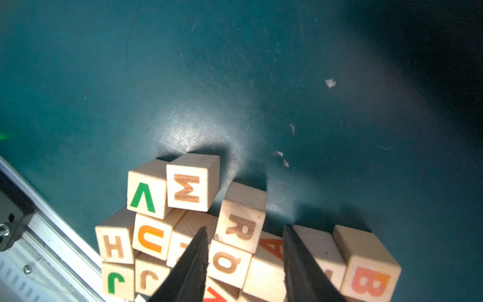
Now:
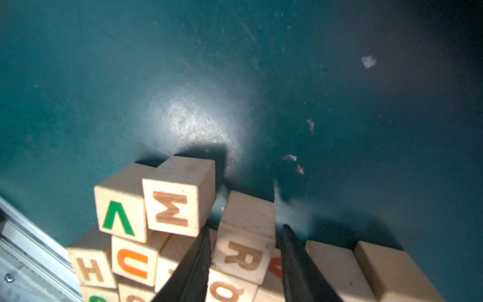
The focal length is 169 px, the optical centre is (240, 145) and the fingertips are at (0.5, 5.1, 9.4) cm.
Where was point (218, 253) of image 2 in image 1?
[220, 225]
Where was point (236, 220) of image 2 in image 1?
[235, 198]
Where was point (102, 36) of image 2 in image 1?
[141, 62]
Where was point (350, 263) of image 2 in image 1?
[327, 241]
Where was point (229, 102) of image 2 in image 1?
[231, 111]
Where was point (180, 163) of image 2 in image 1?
[193, 156]
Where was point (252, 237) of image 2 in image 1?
[247, 210]
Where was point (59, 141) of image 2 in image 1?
[95, 141]
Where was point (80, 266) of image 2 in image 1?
[105, 243]
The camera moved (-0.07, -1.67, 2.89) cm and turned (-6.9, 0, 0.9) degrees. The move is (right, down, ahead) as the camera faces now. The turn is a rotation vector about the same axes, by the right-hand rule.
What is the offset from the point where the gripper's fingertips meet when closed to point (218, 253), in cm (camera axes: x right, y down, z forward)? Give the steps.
Match in image 1: (220, 225)
Lens distortion: small
With the camera's turn undone = (220, 225) rotated by (6.9, 0, -0.9) degrees = (222, 202)
Shift in y = 202 - 253 = -51 px
Pixels from centre = 202 - 145 = 57 px
Depth = (focal length · move down - pixels from centre · move ahead) / shift = (169 · (-1.67) - 57 · 2.89) / (-51) = (-282.23 - 164.73) / (-51) = -446.96 / (-51) = 8.8 cm
Right of the camera ≈ -1.1 cm
Down from the camera ≈ 5.2 cm
Offset = (right, down, depth) - fingertips = (-1.1, 5.2, 8.8) - (0.5, 5.1, 9.4) = (-1.6, 0.1, -0.6) cm
Between the fingers? yes
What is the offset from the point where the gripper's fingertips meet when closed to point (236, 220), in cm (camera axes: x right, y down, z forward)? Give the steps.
Match in image 1: (235, 198)
Lens distortion: small
With the camera's turn undone = (235, 198) rotated by (6.9, 0, -0.9) degrees = (236, 176)
Shift in y = 176 - 220 = -44 px
Pixels from centre = 176 - 145 = 31 px
Depth = (focal length · move down - pixels from centre · move ahead) / shift = (169 · (-1.67) - 31 · 2.89) / (-44) = (-282.23 - 89.59) / (-44) = -371.82 / (-44) = 8.5 cm
Right of the camera ≈ -0.2 cm
Down from the camera ≈ 3.5 cm
Offset = (right, down, depth) - fingertips = (-0.2, 3.5, 8.5) - (0.5, 5.1, 9.4) = (-0.7, -1.6, -0.9) cm
Between the fingers? no
